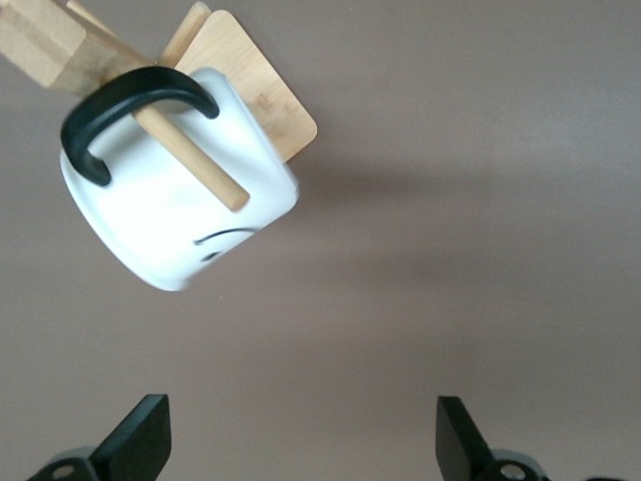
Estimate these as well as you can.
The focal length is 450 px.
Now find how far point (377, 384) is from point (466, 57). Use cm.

39.2 cm

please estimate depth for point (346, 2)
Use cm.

47.4 cm

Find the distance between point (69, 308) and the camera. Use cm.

51.8 cm

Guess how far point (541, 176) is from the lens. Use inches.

20.3 in

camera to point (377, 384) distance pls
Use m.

0.550 m

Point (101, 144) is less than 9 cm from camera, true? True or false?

False

